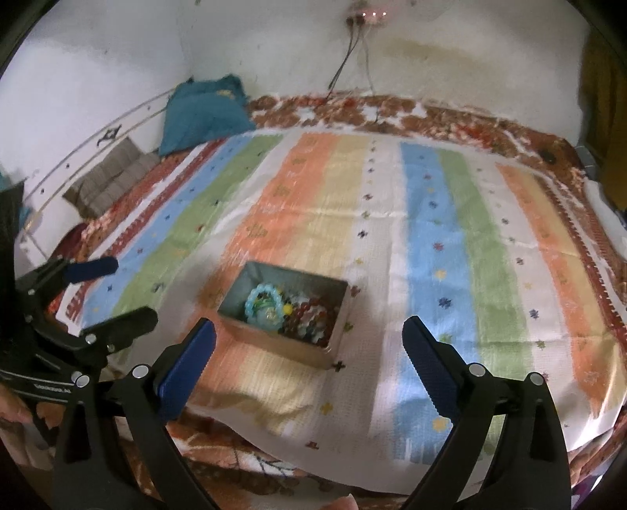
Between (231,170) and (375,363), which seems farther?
(231,170)

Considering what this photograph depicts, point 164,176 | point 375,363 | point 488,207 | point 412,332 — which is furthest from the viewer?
point 164,176

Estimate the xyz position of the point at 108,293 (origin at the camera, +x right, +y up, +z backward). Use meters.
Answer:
(-0.413, -0.075, -0.353)

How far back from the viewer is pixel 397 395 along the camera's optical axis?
0.752 ft

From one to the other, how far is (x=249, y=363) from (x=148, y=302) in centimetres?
22.0

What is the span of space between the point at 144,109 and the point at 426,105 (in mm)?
1244

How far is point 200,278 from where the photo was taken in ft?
1.20

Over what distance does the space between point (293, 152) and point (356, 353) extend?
1.841 ft

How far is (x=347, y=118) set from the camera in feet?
2.56

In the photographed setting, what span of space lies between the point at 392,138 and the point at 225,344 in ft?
2.38

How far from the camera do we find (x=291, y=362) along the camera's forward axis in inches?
10.88

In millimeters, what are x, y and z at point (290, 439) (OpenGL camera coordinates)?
(-22, -178, -186)

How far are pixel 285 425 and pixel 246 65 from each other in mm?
1336

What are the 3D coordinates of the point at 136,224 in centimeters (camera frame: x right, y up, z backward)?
(-46.0, 8.2, -50.2)

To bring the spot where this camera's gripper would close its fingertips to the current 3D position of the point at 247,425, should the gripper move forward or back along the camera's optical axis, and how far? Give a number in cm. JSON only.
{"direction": "forward", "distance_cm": 5.2}

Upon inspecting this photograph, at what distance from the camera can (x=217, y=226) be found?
45.9 centimetres

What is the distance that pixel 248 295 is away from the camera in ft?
1.06

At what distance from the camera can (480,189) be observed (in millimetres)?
483

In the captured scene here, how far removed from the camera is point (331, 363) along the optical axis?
0.26 metres

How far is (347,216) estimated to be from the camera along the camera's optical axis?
44.6 centimetres

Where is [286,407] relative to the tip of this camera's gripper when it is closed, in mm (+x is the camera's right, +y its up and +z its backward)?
(-31, -133, -103)

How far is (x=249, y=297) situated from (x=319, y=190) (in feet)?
0.96

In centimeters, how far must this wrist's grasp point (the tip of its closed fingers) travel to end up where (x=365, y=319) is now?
19.5

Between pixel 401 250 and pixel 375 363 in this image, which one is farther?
pixel 401 250

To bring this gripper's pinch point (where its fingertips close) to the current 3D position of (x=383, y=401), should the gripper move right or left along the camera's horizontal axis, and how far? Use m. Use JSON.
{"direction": "right", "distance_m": 0.077}

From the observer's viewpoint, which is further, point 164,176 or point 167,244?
point 164,176

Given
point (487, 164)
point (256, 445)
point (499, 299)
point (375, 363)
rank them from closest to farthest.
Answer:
1. point (256, 445)
2. point (375, 363)
3. point (499, 299)
4. point (487, 164)
